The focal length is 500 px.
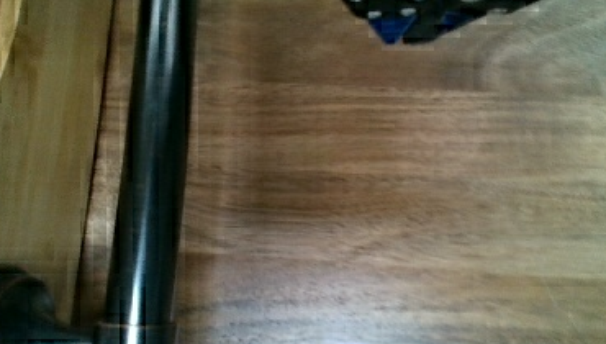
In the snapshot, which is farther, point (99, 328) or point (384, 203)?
point (384, 203)

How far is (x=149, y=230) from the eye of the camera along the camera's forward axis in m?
0.17

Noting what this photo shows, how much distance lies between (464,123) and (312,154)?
0.250 ft

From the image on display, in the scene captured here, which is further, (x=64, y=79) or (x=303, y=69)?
(x=303, y=69)

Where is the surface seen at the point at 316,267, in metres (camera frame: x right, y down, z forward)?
(0.006, 0.044, 0.234)

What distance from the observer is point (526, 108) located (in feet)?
0.81

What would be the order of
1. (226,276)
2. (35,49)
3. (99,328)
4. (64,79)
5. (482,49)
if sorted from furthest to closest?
1. (482,49)
2. (226,276)
3. (64,79)
4. (35,49)
5. (99,328)

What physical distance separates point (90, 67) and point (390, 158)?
14.7 cm

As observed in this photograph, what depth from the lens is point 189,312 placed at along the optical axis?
23.1cm

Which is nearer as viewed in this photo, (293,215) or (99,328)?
(99,328)

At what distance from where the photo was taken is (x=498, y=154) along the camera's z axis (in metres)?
0.24

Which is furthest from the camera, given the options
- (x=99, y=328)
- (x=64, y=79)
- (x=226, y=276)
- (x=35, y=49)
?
(x=226, y=276)

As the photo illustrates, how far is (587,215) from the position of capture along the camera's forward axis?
23.6 cm

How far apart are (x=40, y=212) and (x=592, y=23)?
0.27 m

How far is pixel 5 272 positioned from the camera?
6.64 inches

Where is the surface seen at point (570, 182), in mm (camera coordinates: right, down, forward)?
(126, 5, 240)

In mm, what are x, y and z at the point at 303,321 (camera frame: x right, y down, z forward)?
(0, 67, 228)

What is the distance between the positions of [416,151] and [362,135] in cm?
2.7

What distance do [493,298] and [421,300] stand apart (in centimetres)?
3.2

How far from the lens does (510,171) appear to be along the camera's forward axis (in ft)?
0.79

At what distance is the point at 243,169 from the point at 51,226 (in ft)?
0.28

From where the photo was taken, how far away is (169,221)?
0.17 m

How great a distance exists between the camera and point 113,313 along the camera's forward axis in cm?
16.1
